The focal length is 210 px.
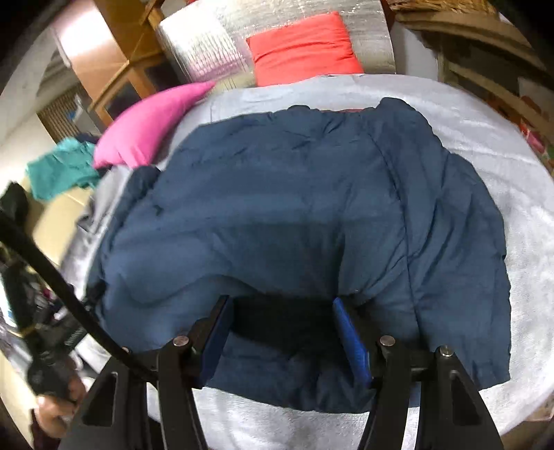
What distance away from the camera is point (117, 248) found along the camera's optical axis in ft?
0.66

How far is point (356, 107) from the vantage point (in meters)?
0.33

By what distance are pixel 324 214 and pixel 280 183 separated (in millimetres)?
51

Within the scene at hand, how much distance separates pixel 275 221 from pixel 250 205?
0.093 ft

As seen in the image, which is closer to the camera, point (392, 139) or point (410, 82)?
point (392, 139)

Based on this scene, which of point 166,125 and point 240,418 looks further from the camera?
point 166,125

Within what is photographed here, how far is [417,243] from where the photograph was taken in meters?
0.11

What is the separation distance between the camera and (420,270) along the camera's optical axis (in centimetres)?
10.7

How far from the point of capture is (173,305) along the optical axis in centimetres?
13.5

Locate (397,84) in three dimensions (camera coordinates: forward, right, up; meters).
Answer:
(0.376, 0.308, 0.413)

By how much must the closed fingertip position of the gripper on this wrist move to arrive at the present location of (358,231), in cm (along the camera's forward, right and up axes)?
(0.1, 5.0, 4.3)

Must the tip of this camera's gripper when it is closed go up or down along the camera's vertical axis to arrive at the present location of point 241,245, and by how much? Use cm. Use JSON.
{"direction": "up", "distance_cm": 3.4}

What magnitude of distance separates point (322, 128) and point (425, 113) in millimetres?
230

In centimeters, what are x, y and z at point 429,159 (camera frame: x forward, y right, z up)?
(13.3, 12.3, 6.8)

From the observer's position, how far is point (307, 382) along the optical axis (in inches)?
4.01

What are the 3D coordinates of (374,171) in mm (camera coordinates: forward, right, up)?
(151, 76, 56)

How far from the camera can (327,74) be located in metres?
0.54

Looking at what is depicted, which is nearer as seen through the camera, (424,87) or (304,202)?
(304,202)

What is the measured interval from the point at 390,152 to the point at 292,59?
72.0cm

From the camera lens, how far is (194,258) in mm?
148

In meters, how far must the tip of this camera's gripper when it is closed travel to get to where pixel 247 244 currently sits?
0.04

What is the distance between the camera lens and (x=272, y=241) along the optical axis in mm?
140

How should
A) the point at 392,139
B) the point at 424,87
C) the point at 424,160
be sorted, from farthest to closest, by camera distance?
the point at 424,87, the point at 392,139, the point at 424,160

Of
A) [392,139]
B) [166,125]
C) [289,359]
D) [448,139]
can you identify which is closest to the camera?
[289,359]

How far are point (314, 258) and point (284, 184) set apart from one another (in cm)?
7.2

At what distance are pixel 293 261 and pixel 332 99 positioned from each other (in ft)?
1.37

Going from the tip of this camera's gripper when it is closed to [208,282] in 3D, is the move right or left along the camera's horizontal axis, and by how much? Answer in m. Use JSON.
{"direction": "left", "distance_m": 0.048}
